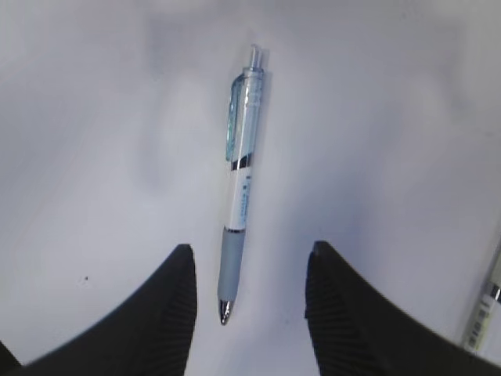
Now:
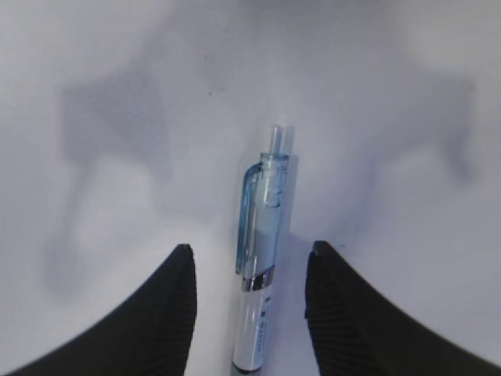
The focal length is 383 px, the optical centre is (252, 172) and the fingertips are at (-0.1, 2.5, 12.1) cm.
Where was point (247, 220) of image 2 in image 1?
[234, 121]
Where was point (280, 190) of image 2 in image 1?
[257, 93]
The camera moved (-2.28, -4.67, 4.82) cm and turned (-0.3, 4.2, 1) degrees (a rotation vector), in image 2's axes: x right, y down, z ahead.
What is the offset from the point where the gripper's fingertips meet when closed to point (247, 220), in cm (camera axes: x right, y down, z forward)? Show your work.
In image 1: (234, 121)
Lens distortion: small
With the camera's turn undone = (234, 121) rotated by (0.3, -4.2, -1) degrees = (205, 119)
Parallax in y = 119 - 220 = -101 px
Pixels from centre = 119 - 172 = -53 px
Depth = (focal length * move down - pixels from centre * move ahead) / parallax = (383 * (-4.67) - (-53) * 4.82) / (-101) = (-1788.61 - (-255.46)) / (-101) = -1533.15 / (-101) = 15.2 cm
Right of the camera = (x - centre x) * depth / focal length = (247 - 252) * 15.2 / 383 = -0.2 cm
Down from the camera = (y - centre y) * depth / focal length = (220 - 172) * 15.2 / 383 = 1.9 cm
From the fingertips = (right, down, depth) - fingertips = (-0.2, 1.9, 15.2) - (-0.1, 2.5, 12.1) = (-0.1, -0.6, 3.1) cm
Between the fingers? no
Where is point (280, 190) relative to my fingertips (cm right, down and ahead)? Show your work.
In image 1: (257, 93)
Lens distortion: small
With the camera's turn undone = (257, 93) rotated by (0.3, -4.2, -1) degrees = (227, 91)
Parallax in y = 91 - 190 = -99 px
Pixels from centre = 91 - 172 = -81 px
Depth = (focal length * move down - pixels from centre * move ahead) / parallax = (383 * (-4.67) - (-81) * 4.82) / (-99) = (-1788.61 - (-390.42)) / (-99) = -1398.19 / (-99) = 14.1 cm
Right of the camera = (x - centre x) * depth / focal length = (280 - 252) * 14.1 / 383 = 1.0 cm
Down from the camera = (y - centre y) * depth / focal length = (190 - 172) * 14.1 / 383 = 0.7 cm
From the fingertips = (right, down, depth) - fingertips = (1.0, 0.7, 14.1) - (-0.1, 2.5, 12.1) = (1.1, -1.8, 2.0) cm
Between the fingers? no
